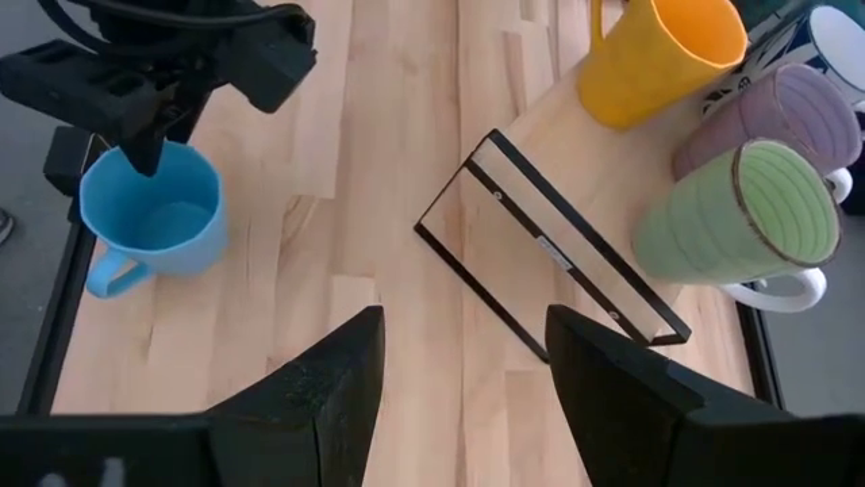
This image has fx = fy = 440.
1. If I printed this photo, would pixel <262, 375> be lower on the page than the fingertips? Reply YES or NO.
YES.
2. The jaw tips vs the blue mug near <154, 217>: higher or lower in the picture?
The jaw tips are lower in the picture.
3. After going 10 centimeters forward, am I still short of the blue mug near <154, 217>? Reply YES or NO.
YES
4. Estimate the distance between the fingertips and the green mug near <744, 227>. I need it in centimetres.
That's about 23.8 centimeters.
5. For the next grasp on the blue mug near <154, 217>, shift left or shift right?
Hmm, left.
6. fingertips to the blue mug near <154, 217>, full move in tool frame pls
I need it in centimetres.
Shift 25.3 centimeters to the left, 5.5 centimeters down and 27.2 centimeters forward.
